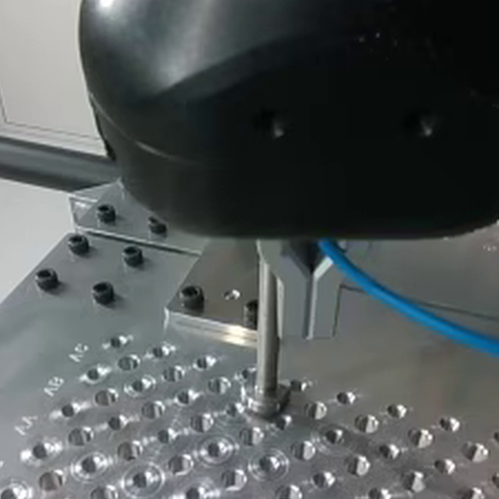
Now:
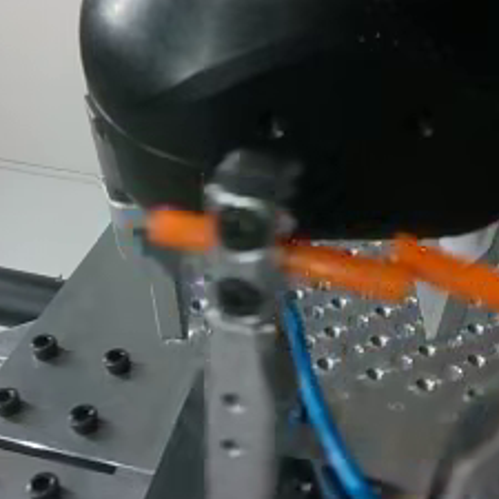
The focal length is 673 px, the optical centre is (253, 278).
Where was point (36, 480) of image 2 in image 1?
[128, 249]
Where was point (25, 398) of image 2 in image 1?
[118, 213]
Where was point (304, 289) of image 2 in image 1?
hidden
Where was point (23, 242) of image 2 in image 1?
hidden
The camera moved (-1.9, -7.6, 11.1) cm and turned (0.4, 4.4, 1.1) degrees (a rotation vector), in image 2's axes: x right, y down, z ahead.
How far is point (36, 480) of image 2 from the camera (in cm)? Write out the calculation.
Same point in image 1: (128, 249)
Lens distortion: small
With the camera's turn undone = (128, 249) rotated by (-0.4, -4.4, -1.1) degrees = (73, 256)
Parallax in y = 256 - 480 = -224 px
Pixels from centre = 256 - 278 = -22 px
Depth = (focal length * move down - pixels from centre * move ahead) / parallax = (673 * (-7.6) - (-22) * 11.1) / (-224) = (-5114.8 - (-244.2)) / (-224) = -4870.6 / (-224) = 21.7 cm
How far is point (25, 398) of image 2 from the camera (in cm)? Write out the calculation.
Same point in image 1: (118, 213)
Lens distortion: small
With the camera's turn undone = (118, 213) rotated by (-0.4, -4.4, -1.1) degrees = (62, 220)
Parallax in y = 220 - 398 = -178 px
Pixels from centre = 220 - 278 = -58 px
Depth = (focal length * move down - pixels from centre * move ahead) / parallax = (673 * (-7.6) - (-58) * 11.1) / (-178) = (-5114.8 - (-643.8)) / (-178) = -4471 / (-178) = 25.1 cm
